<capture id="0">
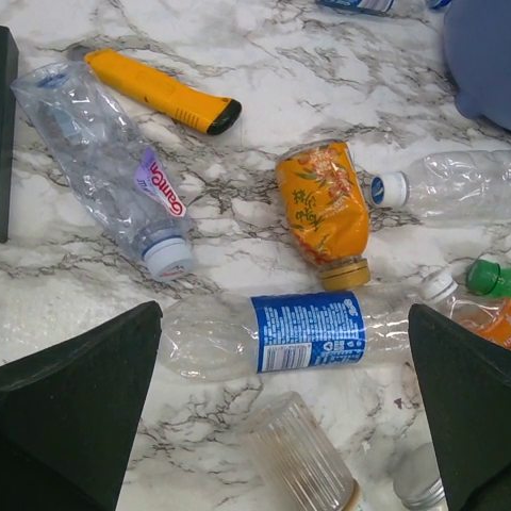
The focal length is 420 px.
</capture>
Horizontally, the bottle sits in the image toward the left.
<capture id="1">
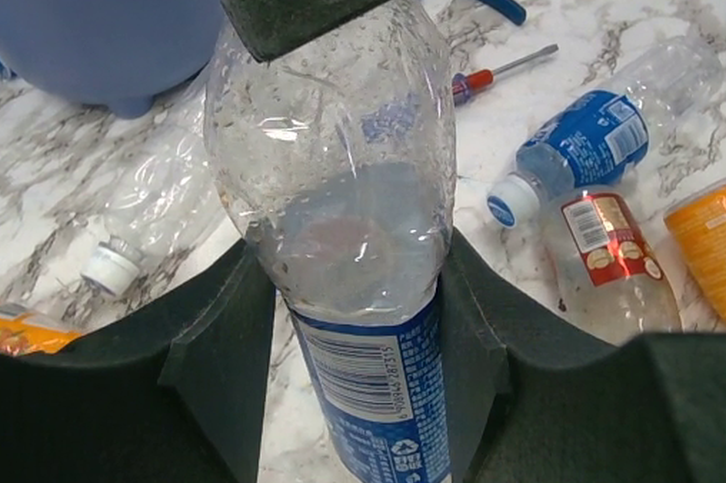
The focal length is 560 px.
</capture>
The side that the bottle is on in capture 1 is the right.
